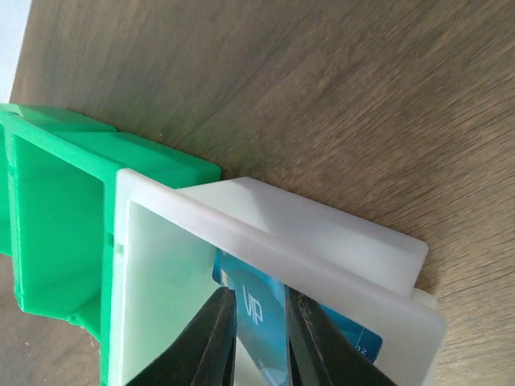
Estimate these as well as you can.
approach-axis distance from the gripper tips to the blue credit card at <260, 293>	0.024 meters
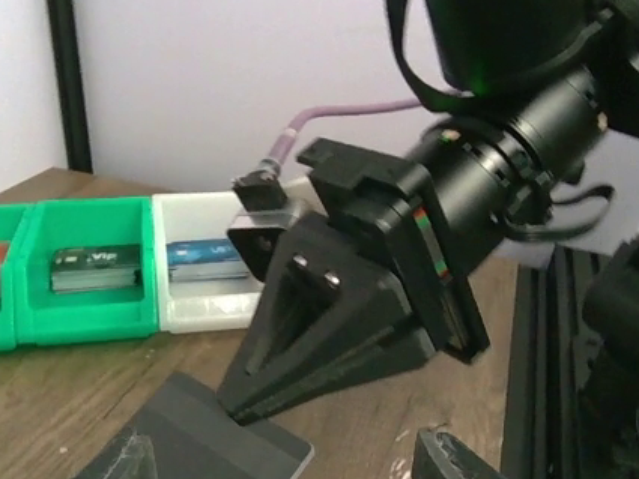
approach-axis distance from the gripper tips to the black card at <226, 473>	0.083 meters
